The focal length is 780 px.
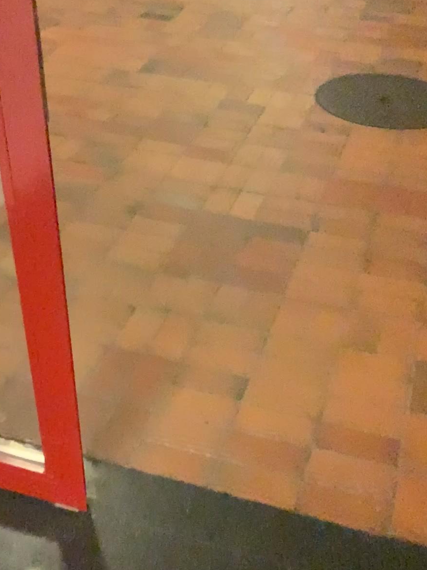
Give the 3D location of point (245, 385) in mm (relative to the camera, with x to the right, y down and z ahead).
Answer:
(84, 264, 2036)

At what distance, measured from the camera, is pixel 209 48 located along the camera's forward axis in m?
4.34

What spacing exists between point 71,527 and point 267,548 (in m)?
0.42

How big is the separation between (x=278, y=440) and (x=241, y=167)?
4.92 feet

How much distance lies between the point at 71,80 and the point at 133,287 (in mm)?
1871

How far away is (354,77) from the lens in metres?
4.02

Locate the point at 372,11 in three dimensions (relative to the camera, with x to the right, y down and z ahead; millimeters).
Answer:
(971, -1669, 4932)

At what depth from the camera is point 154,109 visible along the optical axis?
3.59m

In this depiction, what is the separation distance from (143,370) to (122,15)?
3394 mm

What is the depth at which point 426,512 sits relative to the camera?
1.71 m

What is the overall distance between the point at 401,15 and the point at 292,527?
4.01 m

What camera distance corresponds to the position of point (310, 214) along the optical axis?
2815mm

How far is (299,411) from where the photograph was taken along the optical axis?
1965mm

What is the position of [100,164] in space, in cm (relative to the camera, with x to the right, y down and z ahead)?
(-45, -48, 311)

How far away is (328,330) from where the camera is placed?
2241 mm

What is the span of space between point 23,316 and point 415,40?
12.4ft

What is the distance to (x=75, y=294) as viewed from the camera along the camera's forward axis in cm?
234

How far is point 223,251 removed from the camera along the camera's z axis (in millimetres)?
2587
